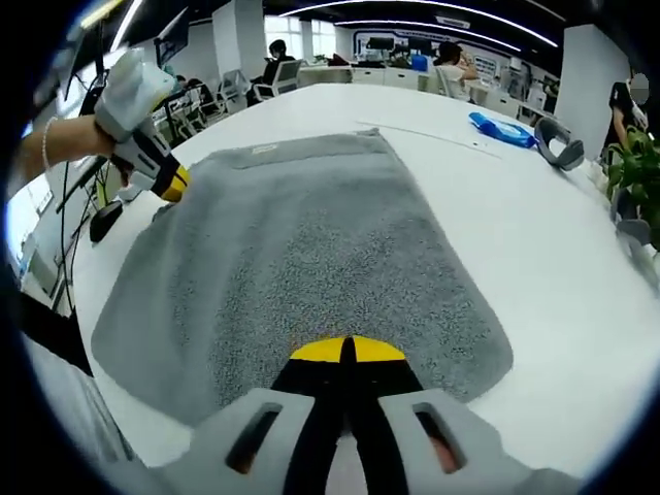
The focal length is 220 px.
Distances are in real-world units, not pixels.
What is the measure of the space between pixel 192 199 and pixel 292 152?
5.68 inches

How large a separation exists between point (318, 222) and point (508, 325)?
0.173m

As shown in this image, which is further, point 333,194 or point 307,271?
point 333,194

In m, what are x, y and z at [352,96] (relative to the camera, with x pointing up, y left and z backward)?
(0.460, -0.033, -0.585)

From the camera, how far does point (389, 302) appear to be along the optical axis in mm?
128

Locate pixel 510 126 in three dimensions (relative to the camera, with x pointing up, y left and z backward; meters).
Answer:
(0.311, -0.458, -0.395)

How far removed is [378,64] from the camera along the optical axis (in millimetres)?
2009

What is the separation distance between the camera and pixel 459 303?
0.399 ft

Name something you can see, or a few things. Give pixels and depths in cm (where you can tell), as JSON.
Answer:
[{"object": "green plant", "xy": [630, 166]}, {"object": "blue cloth", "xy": [503, 128], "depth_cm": 36.9}]

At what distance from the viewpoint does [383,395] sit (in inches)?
2.35

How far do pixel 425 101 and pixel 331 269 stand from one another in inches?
27.42

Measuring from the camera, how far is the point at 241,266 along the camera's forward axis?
5.87 inches

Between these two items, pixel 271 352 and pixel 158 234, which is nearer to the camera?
pixel 271 352

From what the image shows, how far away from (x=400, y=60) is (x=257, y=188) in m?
3.607

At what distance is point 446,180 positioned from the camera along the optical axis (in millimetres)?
238

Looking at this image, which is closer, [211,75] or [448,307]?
[448,307]

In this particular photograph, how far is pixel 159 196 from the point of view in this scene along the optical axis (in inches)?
7.11

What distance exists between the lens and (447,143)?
0.319 metres
